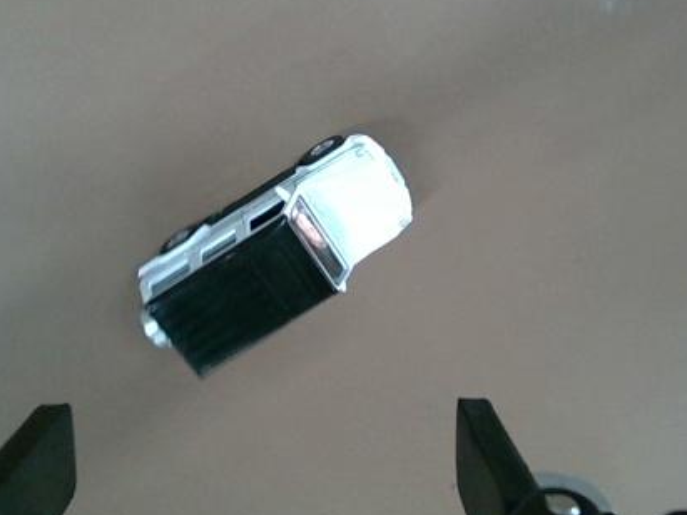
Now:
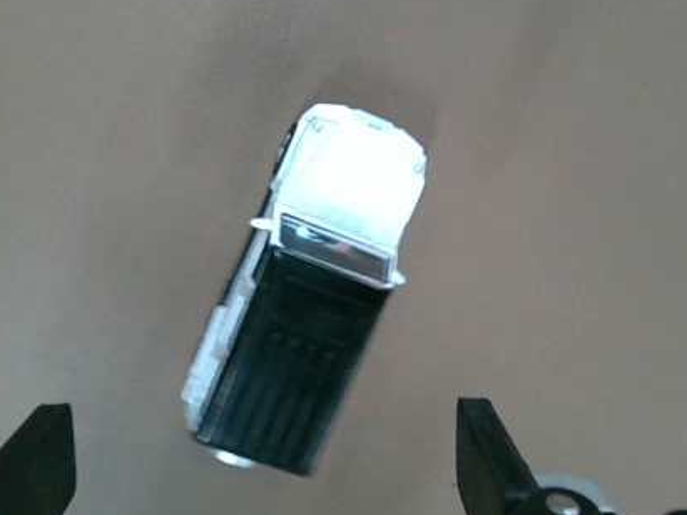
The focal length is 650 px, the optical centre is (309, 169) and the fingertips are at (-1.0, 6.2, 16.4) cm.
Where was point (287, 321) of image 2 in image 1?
[259, 269]
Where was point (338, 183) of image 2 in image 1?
[347, 198]
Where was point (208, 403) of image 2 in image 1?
[164, 289]
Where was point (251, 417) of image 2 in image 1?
[191, 315]
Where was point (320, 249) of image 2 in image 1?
[307, 236]
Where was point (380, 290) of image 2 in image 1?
[331, 287]
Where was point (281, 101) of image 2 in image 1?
[342, 114]
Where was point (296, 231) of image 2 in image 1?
[300, 213]
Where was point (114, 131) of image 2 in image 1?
[214, 56]
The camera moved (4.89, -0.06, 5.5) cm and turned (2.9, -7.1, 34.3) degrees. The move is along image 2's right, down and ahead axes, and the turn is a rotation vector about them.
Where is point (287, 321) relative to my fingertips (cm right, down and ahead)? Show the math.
Match in image 1: (259, 269)
Lens distortion: small
With the camera's turn undone = (259, 269) rotated by (-2.9, 7.1, -34.3) degrees = (410, 289)
Parallax in x = 410 - 287 = 123 px
Pixels from centre = 410 - 309 = 101 px
Depth = (focal length * move right - pixels from centre * move ahead) / parallax = (650 * 4.89 - 101 * 5.5) / 123 = (3178.5 - 555.5) / 123 = 2623 / 123 = 21.3 cm
Right of the camera = (x - centre x) * depth / focal length = (287 - 309) * 21.3 / 650 = -0.7 cm
Down from the camera = (y - centre y) * depth / focal length = (321 - 169) * 21.3 / 650 = 5.0 cm
From the fingertips = (right, down, depth) - fingertips = (-0.7, 5.0, 21.3) - (-1.0, 6.2, 16.4) = (0.3, -1.2, 4.9) cm
If I closed now, would that point be between the fingertips? no
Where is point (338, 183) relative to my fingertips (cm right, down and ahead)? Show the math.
Match in image 1: (347, 198)
Lens distortion: small
With the camera's turn undone = (347, 198) rotated by (-2.9, 7.1, -34.3) degrees = (444, 179)
Parallax in x = 444 - 338 = 106 px
Pixels from centre = 444 - 309 = 135 px
Depth = (focal length * move right - pixels from centre * move ahead) / parallax = (650 * 4.89 - 135 * 5.5) / 106 = (3178.5 - 742.5) / 106 = 2436 / 106 = 23.0 cm
Right of the camera = (x - centre x) * depth / focal length = (338 - 309) * 23.0 / 650 = 1.0 cm
Down from the camera = (y - centre y) * depth / focal length = (183 - 169) * 23.0 / 650 = 0.5 cm
From the fingertips = (right, down, depth) - fingertips = (1.0, 0.5, 23.0) - (-1.0, 6.2, 16.4) = (2.0, -5.7, 6.6) cm
If I closed now, would that point be between the fingertips? no
